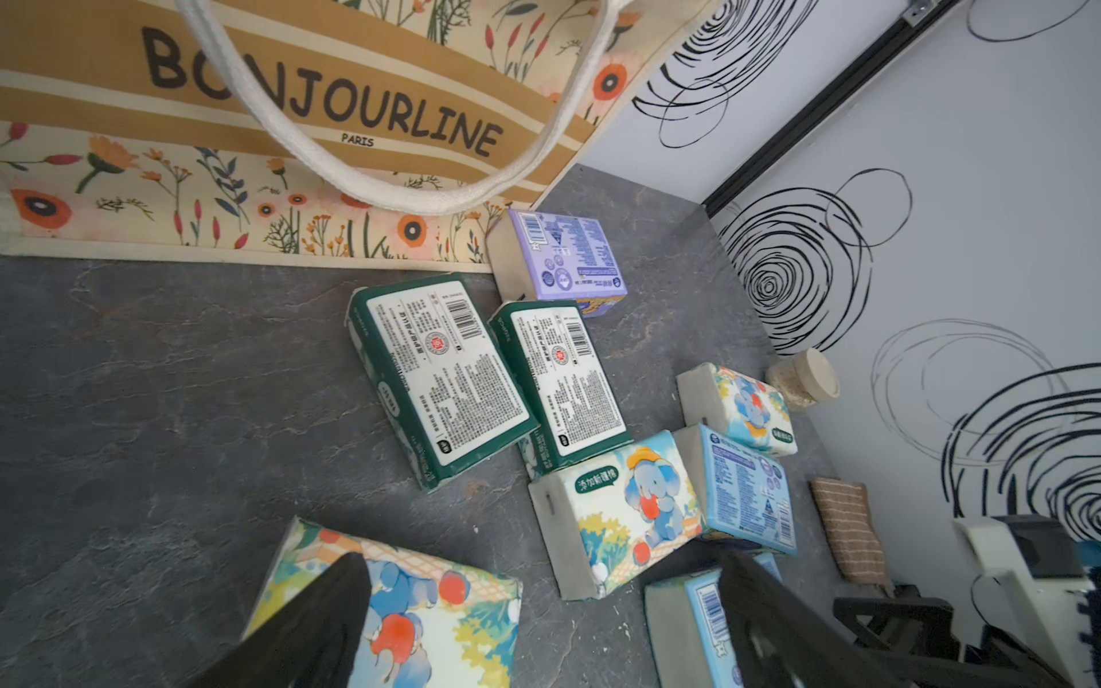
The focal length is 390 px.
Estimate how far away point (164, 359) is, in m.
0.243
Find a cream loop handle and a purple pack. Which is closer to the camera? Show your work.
Cream loop handle: pixel (376, 192), depth ≈ 23.2 cm
Purple pack: pixel (552, 259), depth ≈ 38.5 cm
Compare the depths: 23.2 < 38.5
Closer to the camera: cream loop handle
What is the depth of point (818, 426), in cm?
70.7
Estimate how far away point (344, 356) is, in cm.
30.2
